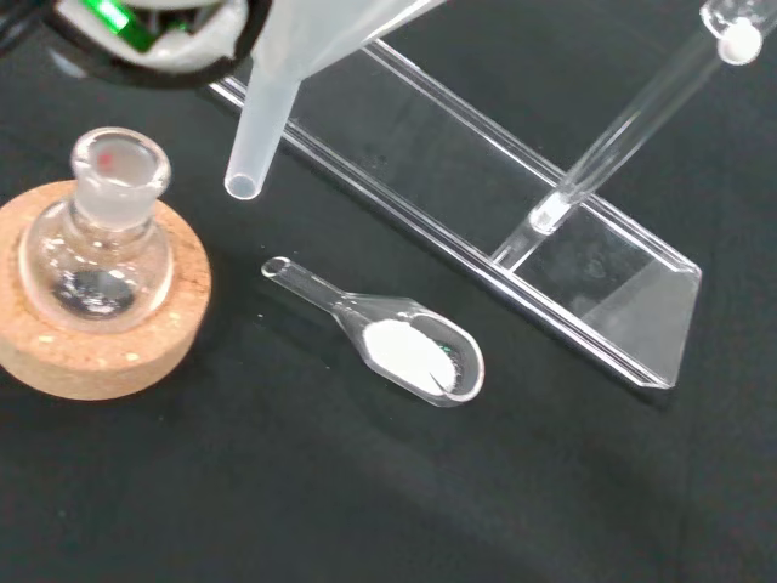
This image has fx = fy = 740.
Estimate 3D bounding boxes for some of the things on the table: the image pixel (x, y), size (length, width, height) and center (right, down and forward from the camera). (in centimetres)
1. glass weighing scoop: [403, 341]; [10.6, 3.2, 2.5]; [-0.6, 1.5, 32.5] cm

